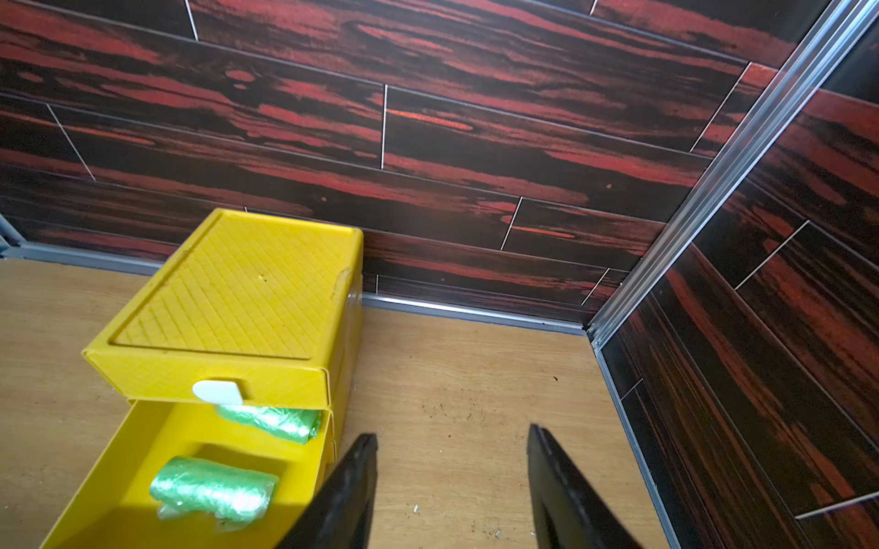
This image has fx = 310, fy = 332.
- If you cut the photo in half but wanted to keep the green roll at column 193, row 485, which half would you throw away, left or right?
- right
- To tow the green roll at column 193, row 485 further from the centre of the photo, which side of it should the rope be tied to, left or right?
- left
